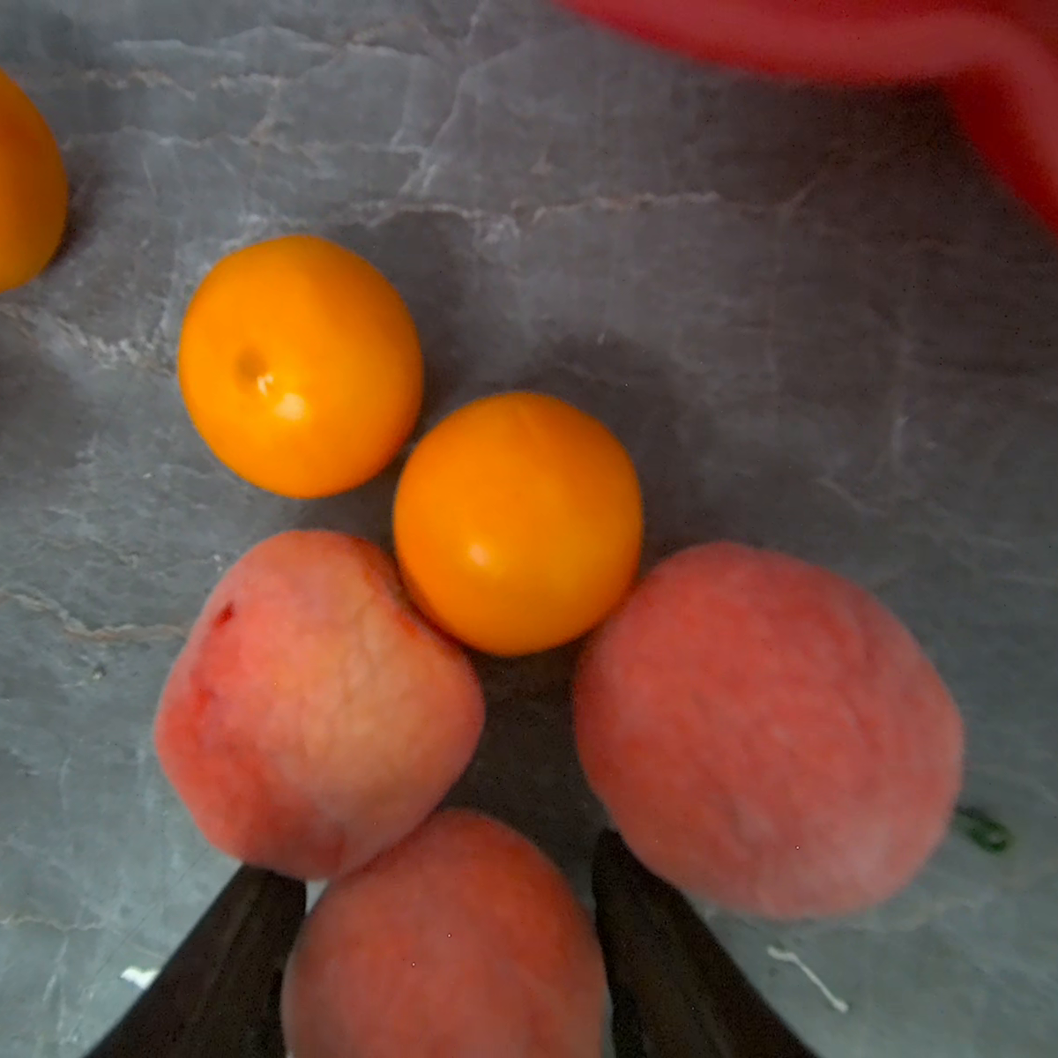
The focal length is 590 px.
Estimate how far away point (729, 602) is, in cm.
6.8
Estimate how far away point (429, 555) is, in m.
0.074
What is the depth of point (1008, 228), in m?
0.086
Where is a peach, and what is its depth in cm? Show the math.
Position in the image: (767, 714)
Edge pixels: (659, 873), (878, 602)
Span in pixels = √((878 - 659)² + (873 - 602)²) = 348 px
Actual span ≈ 3.9 cm
Depth = focal length × actual span / span in pixels = 590 × 3.9 / 348 = 6.6 cm
